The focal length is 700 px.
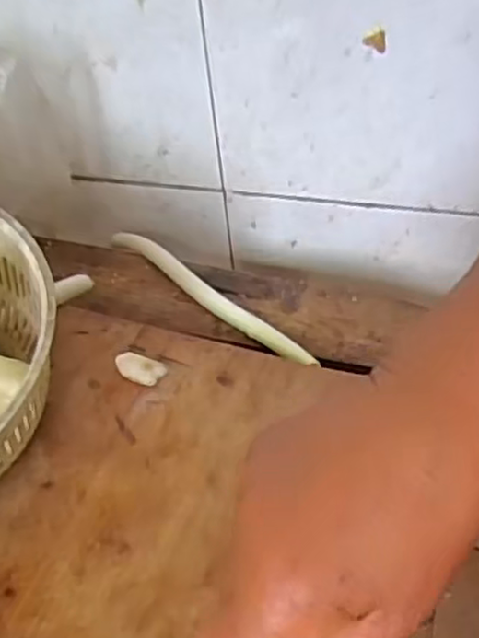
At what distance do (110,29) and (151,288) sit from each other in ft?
0.521

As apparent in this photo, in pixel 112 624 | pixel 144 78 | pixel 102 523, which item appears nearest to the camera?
pixel 112 624

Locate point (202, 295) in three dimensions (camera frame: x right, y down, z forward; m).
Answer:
(-0.025, -0.014, 0.501)

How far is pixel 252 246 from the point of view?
57.3 cm

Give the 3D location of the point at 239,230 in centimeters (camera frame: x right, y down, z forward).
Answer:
(0.1, -6.5, 56.3)

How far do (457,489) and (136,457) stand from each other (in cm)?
23.9

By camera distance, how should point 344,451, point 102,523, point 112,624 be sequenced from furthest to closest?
1. point 102,523
2. point 112,624
3. point 344,451

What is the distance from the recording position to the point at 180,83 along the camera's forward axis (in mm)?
489

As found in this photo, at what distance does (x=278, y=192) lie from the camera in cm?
53.4

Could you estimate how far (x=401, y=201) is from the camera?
514 millimetres

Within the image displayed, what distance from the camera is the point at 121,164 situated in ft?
1.787

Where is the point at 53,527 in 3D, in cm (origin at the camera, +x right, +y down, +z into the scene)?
(-10.1, 11.4, 37.7)

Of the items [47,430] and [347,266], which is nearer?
[47,430]

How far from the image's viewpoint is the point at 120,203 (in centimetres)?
57.1

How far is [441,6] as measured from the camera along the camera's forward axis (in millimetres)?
419

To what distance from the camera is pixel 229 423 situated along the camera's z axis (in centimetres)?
41.5

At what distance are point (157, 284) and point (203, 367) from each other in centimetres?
9.7

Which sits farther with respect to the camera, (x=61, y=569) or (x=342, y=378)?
(x=342, y=378)

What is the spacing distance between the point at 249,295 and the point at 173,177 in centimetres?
10.6

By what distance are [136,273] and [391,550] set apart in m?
0.363

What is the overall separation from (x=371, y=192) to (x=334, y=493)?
1.129 feet

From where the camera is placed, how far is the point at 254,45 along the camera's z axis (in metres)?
0.461
